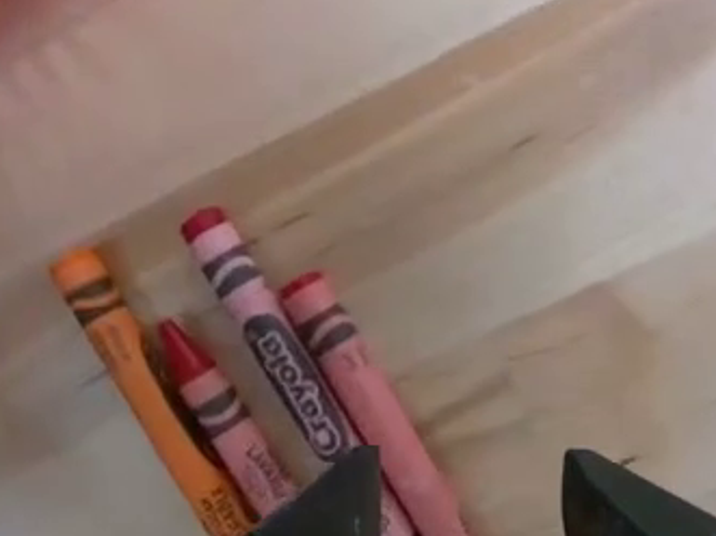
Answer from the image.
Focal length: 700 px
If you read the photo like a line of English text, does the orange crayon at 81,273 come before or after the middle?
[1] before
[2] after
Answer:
[1] before
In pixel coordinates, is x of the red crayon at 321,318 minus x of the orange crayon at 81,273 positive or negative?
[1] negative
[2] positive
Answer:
[2] positive
